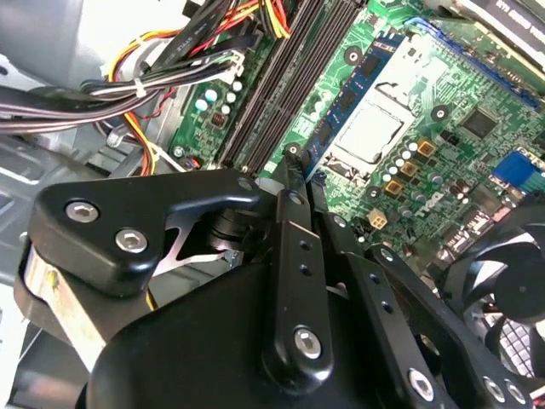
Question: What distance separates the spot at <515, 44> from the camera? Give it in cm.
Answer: 14.5 cm

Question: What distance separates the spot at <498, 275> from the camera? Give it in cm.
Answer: 20.6 cm

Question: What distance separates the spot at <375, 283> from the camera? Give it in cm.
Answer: 9.3 cm

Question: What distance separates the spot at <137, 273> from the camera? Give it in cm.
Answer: 6.7 cm

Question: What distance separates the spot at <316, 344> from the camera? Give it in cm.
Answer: 6.4 cm

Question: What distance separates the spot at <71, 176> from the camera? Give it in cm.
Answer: 18.4 cm

